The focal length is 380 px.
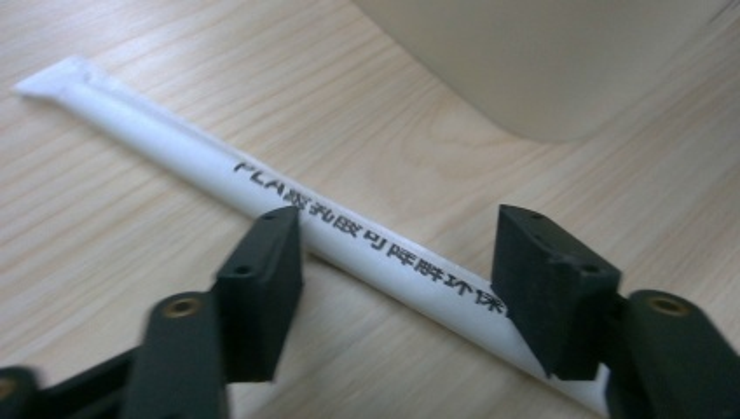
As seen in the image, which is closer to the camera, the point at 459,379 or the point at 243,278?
the point at 243,278

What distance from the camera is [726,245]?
0.117 m

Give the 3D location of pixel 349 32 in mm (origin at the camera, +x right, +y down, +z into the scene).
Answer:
(-8, -72, 154)

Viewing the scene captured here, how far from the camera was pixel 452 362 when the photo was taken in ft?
0.330

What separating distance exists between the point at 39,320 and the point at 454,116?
14.1cm

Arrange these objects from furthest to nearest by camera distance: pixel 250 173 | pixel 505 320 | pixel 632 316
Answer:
pixel 250 173, pixel 505 320, pixel 632 316

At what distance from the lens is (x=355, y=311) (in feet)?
0.348

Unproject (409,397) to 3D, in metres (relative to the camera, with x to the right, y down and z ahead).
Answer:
(0.010, 0.048, 0.097)

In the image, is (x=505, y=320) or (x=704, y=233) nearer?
(x=505, y=320)

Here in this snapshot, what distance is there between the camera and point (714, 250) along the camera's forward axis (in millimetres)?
116

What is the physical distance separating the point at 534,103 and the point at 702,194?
0.065m

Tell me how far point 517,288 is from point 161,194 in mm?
108

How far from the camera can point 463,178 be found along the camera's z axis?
4.92 inches

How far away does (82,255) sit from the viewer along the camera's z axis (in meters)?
0.112

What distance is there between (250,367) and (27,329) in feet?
0.266

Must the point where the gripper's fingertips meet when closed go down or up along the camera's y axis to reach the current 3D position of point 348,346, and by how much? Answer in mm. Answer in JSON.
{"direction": "down", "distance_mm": 29}

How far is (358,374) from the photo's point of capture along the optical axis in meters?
0.099

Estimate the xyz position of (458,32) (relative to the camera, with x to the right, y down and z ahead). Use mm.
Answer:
(28, -57, 121)

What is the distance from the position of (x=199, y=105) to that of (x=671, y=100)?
175 millimetres

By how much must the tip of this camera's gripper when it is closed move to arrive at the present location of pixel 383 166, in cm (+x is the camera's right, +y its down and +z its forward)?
(-0.5, -2.2, 1.3)

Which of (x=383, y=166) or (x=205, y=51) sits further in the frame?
(x=205, y=51)

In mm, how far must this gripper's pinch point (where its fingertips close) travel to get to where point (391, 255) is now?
10

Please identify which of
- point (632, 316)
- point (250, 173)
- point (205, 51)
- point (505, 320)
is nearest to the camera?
point (632, 316)

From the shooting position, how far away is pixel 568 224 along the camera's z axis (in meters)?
0.119

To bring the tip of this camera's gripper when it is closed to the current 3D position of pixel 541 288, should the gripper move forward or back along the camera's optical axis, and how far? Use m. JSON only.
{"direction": "back", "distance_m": 0.039}

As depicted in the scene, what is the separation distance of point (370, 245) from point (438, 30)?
7.8cm

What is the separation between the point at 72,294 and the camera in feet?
0.350
